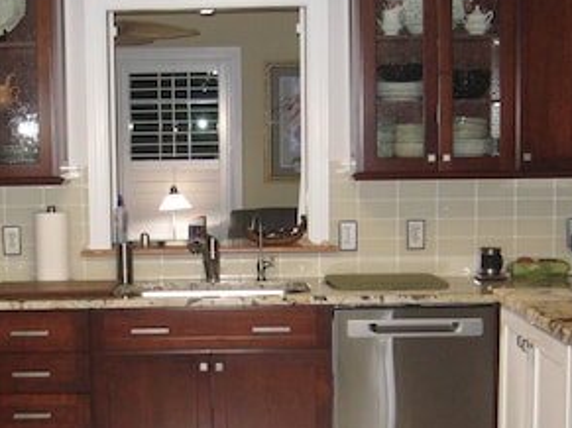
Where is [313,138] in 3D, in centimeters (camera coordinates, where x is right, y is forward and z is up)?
(11, 463, 32)

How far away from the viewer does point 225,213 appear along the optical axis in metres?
7.24

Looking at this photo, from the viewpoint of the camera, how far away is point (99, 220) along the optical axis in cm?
456

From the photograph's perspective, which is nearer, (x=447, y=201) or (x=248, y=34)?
(x=447, y=201)

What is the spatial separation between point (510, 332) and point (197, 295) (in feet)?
5.10

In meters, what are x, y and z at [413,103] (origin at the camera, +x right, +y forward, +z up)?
(0.50, 4.39, 0.44)

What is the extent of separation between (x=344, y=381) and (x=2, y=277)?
1.56m

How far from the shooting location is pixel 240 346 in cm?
406

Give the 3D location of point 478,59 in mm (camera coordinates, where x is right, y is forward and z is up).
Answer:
(755, 4410, 608)

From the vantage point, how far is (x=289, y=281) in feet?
14.7

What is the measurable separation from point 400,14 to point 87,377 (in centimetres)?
190

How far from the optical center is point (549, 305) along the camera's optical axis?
9.70 feet

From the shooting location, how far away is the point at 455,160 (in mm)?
4373

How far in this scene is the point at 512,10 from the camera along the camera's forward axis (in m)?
4.37

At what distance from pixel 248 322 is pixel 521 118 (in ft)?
4.47

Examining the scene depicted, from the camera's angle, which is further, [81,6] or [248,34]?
[248,34]

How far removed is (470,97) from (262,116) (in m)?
2.97

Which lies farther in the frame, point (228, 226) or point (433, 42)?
point (228, 226)

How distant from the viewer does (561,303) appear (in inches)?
118

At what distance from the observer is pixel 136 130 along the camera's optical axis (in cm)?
715

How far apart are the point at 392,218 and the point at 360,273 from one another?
0.89ft
